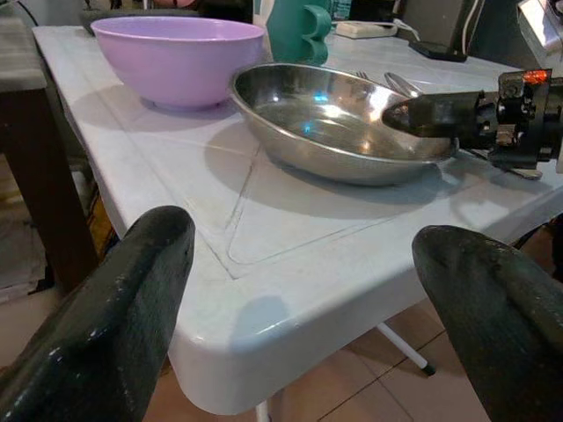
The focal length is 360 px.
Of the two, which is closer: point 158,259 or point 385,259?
point 158,259

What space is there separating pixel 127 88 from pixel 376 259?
12.40 inches

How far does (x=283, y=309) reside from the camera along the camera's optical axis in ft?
0.449

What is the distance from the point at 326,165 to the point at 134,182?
114 mm

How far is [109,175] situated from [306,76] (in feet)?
0.564

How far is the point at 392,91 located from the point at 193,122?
0.164 meters

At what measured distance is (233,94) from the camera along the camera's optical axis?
0.219m

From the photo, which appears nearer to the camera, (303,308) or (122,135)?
(303,308)

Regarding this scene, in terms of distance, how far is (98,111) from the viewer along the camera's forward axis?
304mm

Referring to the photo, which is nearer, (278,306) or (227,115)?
(278,306)

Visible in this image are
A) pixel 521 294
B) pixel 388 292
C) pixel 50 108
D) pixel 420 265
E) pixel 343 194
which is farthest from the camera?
pixel 50 108

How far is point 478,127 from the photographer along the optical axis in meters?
0.229

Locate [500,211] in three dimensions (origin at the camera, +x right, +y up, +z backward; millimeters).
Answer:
(130, 0, -214)

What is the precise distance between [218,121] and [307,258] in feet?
0.569

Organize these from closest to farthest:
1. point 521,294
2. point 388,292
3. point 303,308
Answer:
point 521,294 < point 303,308 < point 388,292

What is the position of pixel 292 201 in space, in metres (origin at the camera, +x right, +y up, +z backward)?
(0.005, 0.005, -0.203)

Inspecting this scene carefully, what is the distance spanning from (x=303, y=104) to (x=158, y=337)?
0.836 feet

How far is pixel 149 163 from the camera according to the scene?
23.0 centimetres

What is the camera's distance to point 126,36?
251mm

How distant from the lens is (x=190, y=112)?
0.309m

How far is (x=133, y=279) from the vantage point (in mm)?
64

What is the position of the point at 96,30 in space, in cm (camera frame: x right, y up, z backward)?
(-14.1, 13.6, -26.7)

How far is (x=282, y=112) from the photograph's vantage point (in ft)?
0.941
